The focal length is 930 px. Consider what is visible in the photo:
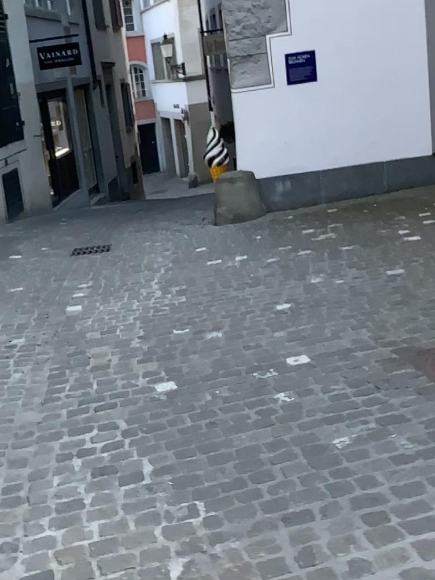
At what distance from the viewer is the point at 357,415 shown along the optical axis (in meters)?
3.36

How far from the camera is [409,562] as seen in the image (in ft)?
7.78

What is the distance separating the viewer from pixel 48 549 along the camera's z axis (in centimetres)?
272

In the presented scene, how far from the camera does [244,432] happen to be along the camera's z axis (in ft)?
11.0

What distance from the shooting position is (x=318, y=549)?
8.21 feet

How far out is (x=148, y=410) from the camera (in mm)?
3745

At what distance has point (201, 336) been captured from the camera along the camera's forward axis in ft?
15.4

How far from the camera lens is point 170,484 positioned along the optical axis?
9.99ft
